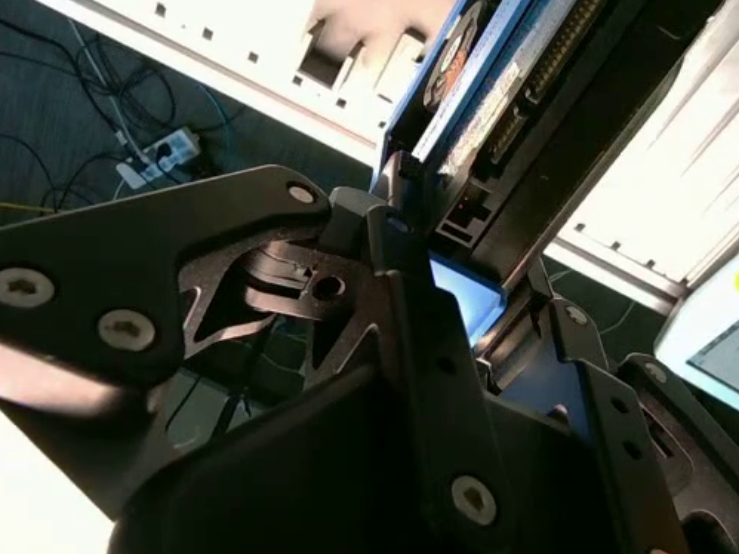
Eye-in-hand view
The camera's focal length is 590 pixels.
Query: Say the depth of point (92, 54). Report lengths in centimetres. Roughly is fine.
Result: 138
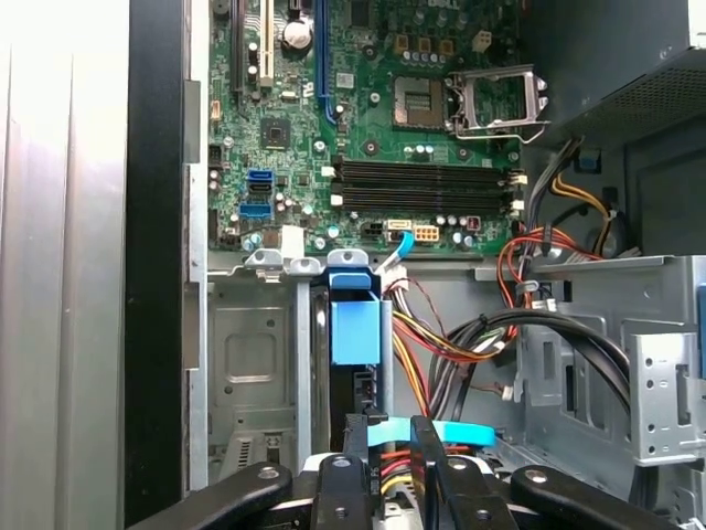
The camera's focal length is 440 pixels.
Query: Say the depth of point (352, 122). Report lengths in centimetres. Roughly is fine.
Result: 33
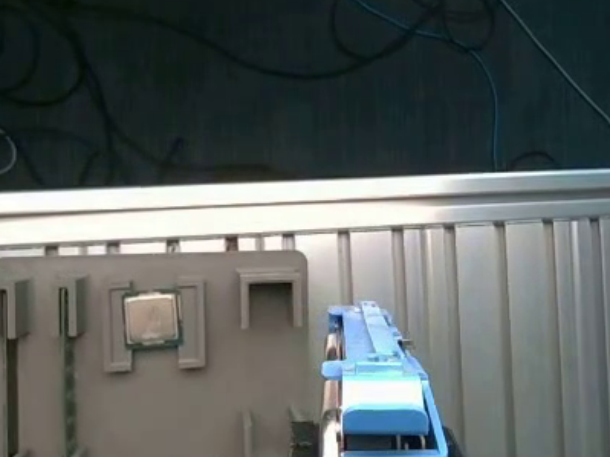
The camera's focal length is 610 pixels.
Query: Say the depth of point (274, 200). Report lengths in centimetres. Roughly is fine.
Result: 43
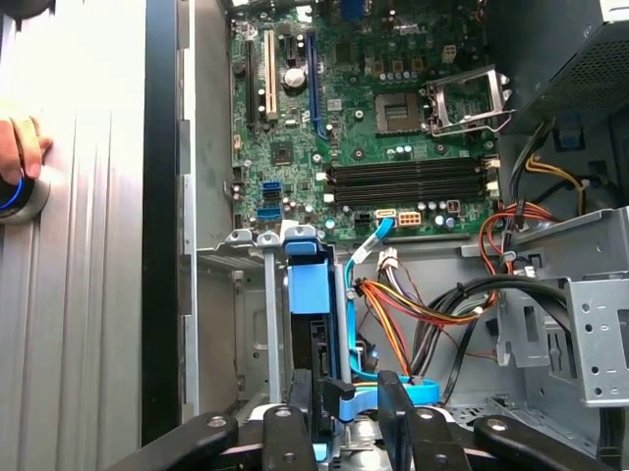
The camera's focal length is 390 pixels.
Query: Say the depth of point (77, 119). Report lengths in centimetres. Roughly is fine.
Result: 41
